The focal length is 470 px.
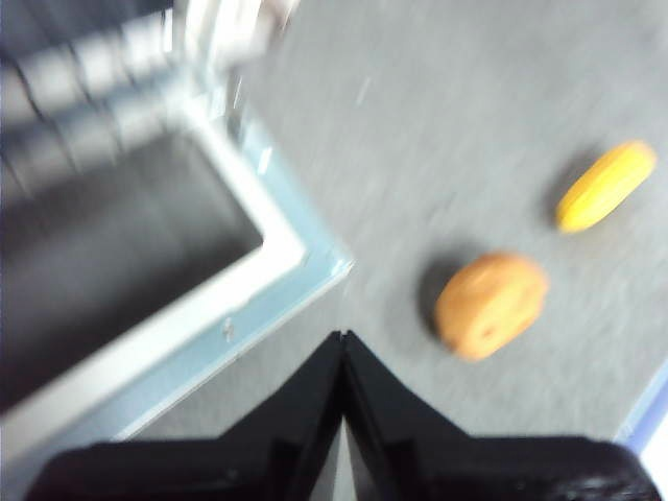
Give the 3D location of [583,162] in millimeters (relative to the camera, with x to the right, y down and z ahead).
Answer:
(251, -93, 495)

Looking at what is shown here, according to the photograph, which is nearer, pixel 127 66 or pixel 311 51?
pixel 127 66

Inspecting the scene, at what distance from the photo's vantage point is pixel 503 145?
1.501ft

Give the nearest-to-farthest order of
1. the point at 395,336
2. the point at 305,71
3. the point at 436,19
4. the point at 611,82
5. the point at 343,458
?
the point at 343,458 < the point at 395,336 < the point at 305,71 < the point at 436,19 < the point at 611,82

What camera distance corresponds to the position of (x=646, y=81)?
57.8 cm

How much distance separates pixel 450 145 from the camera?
43.1cm

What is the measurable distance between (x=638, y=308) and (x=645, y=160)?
0.146 m

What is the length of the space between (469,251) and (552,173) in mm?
141

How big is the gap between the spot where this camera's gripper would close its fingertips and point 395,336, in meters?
0.236

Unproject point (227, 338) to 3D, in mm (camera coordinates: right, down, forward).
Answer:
(-65, 50, 269)

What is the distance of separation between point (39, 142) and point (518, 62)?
442 millimetres

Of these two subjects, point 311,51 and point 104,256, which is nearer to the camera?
point 104,256

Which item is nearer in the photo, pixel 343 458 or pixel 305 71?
pixel 343 458

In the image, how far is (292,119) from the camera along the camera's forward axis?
0.373 meters

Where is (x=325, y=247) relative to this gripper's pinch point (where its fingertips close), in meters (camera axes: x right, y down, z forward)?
(-0.011, -0.029, 0.174)

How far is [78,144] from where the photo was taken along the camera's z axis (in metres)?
0.306

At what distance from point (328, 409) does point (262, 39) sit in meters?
0.260

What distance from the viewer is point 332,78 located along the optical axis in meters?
0.397

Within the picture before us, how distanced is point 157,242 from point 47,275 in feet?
0.209

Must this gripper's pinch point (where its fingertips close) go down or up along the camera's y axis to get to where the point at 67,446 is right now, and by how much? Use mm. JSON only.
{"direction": "down", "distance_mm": 67}

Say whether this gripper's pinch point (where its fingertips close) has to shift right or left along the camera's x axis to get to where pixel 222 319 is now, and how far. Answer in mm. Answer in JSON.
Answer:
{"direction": "left", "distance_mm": 68}

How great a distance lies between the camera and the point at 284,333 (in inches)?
13.01

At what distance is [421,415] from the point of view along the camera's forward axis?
85 mm

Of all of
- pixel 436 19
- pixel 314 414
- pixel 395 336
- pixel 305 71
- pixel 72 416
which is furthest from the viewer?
pixel 436 19

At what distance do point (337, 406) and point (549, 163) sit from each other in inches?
17.30

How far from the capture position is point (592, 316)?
0.447 metres

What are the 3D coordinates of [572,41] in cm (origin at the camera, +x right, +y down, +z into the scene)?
(26.1, -23.8, 53.9)
